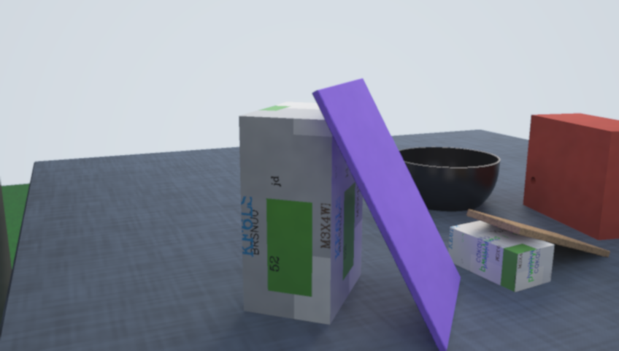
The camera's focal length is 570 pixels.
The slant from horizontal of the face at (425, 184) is 81°.
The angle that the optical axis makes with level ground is 13°.
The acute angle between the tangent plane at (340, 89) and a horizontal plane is 62°.
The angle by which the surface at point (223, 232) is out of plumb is 90°.
